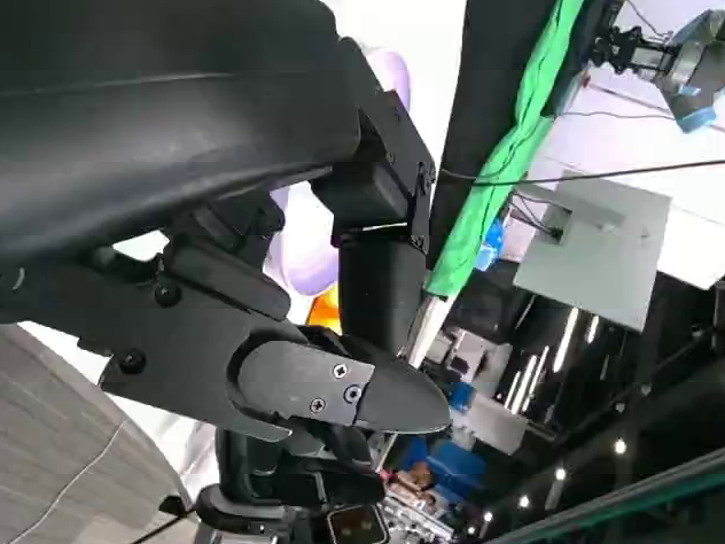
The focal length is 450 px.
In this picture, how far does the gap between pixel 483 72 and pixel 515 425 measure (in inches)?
182.29

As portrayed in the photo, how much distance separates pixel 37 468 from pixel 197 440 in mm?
1188

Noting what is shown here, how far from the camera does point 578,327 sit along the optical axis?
4.566 meters

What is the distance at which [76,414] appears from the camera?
1.237 meters

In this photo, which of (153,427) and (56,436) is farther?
(56,436)

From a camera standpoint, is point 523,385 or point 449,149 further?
point 523,385

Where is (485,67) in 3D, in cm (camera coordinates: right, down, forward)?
(15.9, -26.6, 58.1)

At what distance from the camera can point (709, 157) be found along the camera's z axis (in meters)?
1.579

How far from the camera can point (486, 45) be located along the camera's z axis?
0.558m

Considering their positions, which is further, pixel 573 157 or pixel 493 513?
pixel 493 513

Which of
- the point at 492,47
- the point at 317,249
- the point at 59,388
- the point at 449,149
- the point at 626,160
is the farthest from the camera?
the point at 626,160

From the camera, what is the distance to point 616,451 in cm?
315.2

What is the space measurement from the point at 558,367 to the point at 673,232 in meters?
3.198

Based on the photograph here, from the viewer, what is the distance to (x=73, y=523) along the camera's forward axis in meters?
1.396

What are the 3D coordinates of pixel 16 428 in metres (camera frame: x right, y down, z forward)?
(-0.828, 0.377, 1.077)

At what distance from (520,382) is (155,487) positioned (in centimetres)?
391.8

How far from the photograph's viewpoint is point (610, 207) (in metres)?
1.277

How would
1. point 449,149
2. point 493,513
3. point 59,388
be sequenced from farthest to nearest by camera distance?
point 493,513 > point 59,388 > point 449,149

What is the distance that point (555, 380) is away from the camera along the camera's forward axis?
4.660 meters

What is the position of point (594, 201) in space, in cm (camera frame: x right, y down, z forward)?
(67.5, -20.6, 130.0)

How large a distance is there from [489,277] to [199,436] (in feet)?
5.111

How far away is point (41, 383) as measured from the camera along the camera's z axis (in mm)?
1092

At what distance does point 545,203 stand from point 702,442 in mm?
2387
